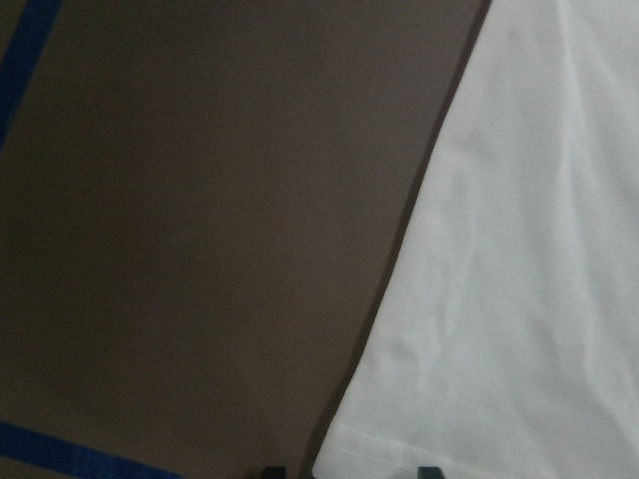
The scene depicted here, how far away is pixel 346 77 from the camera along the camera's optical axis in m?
0.167

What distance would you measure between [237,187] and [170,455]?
92 mm

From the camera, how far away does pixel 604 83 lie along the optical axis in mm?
177

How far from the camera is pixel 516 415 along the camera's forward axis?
167 mm

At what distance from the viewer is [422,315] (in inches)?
6.47

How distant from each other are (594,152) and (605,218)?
2.5 cm

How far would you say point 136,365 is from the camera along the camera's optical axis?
0.153 meters

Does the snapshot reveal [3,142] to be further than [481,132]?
No

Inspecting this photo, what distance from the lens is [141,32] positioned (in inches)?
6.25

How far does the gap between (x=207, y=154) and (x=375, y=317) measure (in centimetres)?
8.1

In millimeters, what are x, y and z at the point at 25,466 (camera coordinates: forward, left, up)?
(145, 93, -72)

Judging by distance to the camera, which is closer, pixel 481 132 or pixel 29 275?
pixel 29 275

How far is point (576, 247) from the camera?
171 mm

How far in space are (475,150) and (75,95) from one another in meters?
0.141

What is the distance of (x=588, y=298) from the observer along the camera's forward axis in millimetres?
171

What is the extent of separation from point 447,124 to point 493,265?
0.178ft

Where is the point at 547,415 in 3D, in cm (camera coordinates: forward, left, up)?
(16.7, -8.2, -6.3)

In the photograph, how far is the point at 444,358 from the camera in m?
0.165

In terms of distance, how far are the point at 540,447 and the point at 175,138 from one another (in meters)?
0.168

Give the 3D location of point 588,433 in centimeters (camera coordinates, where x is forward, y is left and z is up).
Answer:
(16.8, -9.8, -7.0)
